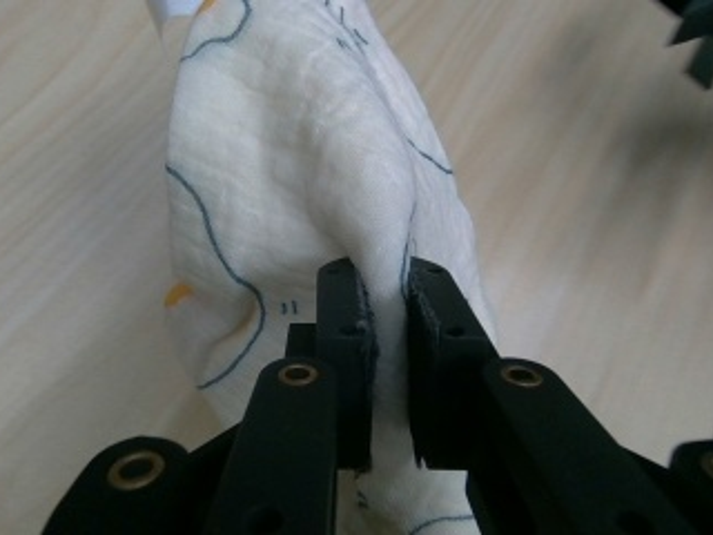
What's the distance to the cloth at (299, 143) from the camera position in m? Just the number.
0.115
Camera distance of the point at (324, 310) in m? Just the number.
0.087
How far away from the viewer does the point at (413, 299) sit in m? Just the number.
0.094
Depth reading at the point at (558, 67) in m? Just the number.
0.298
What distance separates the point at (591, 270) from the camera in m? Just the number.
0.260
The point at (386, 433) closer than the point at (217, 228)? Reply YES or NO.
YES
